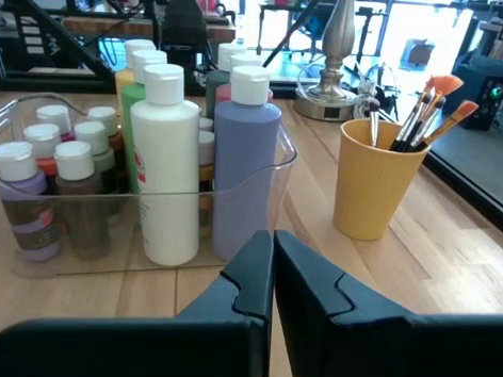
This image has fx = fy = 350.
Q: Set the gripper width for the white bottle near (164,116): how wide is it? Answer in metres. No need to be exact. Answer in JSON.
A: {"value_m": 0.05}
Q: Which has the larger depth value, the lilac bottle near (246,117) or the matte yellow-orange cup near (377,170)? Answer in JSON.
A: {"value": "matte yellow-orange cup"}
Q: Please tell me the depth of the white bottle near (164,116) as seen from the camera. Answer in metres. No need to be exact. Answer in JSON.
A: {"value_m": 0.23}
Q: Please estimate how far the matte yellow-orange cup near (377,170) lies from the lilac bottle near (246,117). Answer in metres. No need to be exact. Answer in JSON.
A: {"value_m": 0.13}
